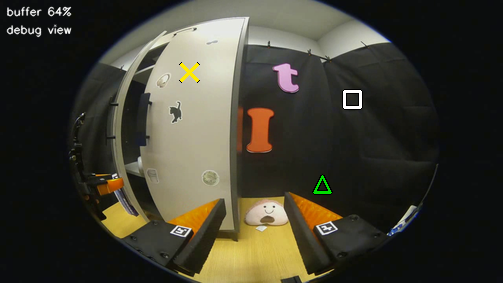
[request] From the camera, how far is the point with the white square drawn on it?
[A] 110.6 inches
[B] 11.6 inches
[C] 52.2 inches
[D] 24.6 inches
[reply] D
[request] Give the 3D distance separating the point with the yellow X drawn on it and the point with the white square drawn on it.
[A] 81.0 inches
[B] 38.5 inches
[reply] B
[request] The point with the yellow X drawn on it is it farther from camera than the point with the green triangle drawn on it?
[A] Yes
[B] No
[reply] B
